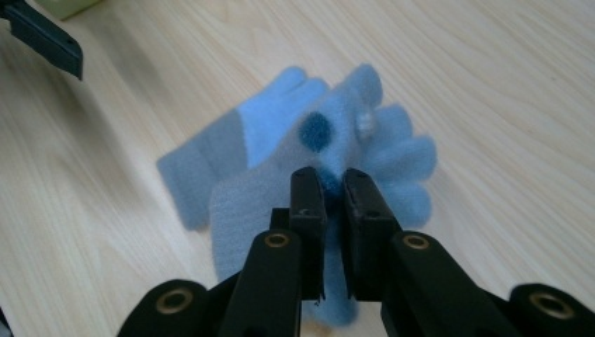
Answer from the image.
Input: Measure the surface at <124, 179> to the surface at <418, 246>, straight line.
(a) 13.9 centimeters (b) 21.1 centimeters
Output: (b)
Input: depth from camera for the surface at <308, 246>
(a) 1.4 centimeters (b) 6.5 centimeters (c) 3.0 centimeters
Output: (b)
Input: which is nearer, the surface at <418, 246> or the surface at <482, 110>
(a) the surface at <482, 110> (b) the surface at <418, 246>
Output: (b)
